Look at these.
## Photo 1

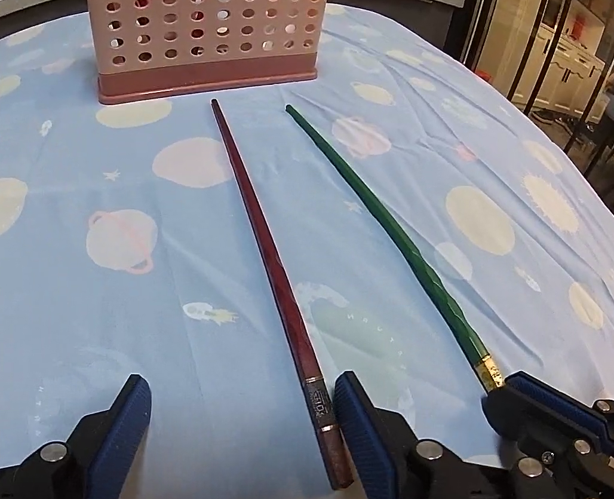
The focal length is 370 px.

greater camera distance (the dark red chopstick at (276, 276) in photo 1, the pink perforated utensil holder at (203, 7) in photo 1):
the pink perforated utensil holder
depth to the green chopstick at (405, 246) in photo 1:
18 centimeters
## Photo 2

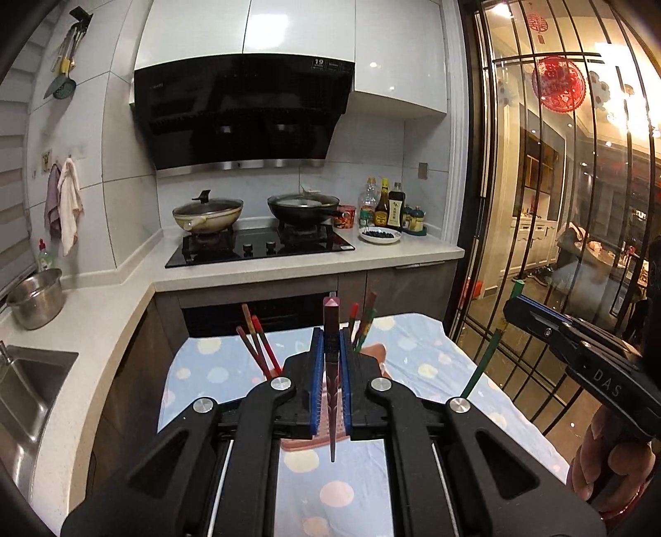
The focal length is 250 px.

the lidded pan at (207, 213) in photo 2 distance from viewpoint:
89 centimeters
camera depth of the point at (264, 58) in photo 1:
26 centimeters
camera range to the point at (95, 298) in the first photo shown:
13 centimeters
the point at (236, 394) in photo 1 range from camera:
12 centimeters
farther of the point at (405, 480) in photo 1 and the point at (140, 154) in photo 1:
the point at (140, 154) in photo 1
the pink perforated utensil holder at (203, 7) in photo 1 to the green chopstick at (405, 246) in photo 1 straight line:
20 centimeters
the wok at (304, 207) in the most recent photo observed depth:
99 centimeters
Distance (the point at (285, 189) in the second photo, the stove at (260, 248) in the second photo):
46 centimeters
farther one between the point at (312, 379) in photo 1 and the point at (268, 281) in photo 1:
the point at (268, 281) in photo 1
